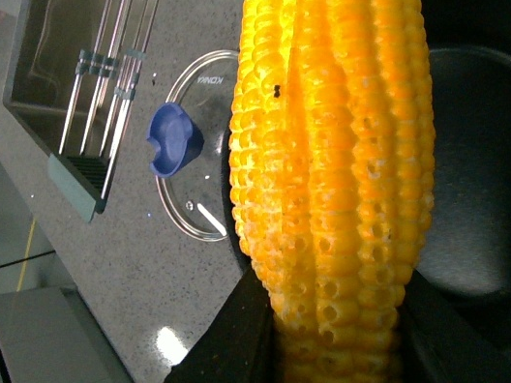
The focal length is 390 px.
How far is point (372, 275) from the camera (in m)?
0.069
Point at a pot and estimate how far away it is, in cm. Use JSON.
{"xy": [504, 191], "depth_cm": 19.7}
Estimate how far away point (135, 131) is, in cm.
45.4
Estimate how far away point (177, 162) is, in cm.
30.8
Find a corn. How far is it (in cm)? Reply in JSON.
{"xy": [330, 141], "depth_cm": 7.0}
